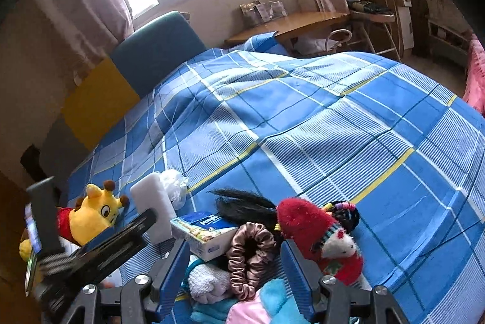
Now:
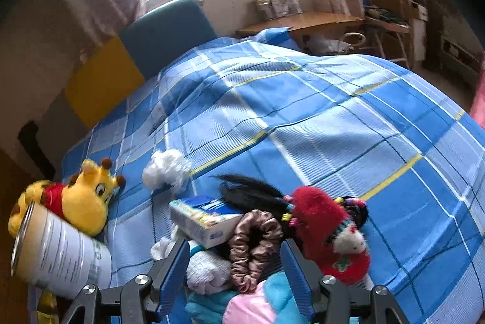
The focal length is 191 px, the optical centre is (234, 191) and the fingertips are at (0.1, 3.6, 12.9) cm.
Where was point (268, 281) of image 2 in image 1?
[264, 288]
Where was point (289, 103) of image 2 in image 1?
[278, 112]
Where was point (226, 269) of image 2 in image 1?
[225, 279]
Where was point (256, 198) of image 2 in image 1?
[249, 210]
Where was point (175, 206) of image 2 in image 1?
[175, 223]
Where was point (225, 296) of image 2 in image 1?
[226, 304]
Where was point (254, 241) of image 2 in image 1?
[249, 251]
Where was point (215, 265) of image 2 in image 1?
[215, 276]
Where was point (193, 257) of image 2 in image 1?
[194, 270]
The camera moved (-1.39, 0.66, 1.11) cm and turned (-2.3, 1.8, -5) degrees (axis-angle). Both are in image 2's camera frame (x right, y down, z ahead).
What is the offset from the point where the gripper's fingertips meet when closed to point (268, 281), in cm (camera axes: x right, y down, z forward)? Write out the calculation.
In image 1: (264, 288)
Lens distortion: large, but it mostly cancels out here
Without the rotation = (264, 288) rotated by (2.3, -1.8, 5) degrees = (249, 280)
Shift in x = 249 - 268 = -19 px
Pixels from centre = 249 - 234 = 15 px
Depth = (focal length * move right - pixels from centre * move ahead) / shift = (191 * (-1.39) - 15 * 1.11) / (-19) = (-265.49 - 16.65) / (-19) = -282.14 / (-19) = 14.8 cm
Right of the camera: about 2.9 cm
Down from the camera: about 7.7 cm
From the fingertips = (right, down, depth) - fingertips = (2.9, 7.7, 14.8) - (0.1, 3.6, 12.9) = (2.8, 4.1, 1.9) cm
Between the fingers? no
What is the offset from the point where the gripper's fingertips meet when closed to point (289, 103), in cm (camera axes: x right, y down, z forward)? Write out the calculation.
In image 1: (278, 112)
Lens distortion: too large to triangulate
Estimated depth: about 29.6 cm
Right of the camera: about 9.5 cm
Down from the camera: about -15.1 cm
From the fingertips = (right, down, depth) - fingertips = (9.5, -15.1, 29.6) - (0.1, 3.6, 12.9) = (9.4, -18.7, 16.7) cm
Between the fingers? no
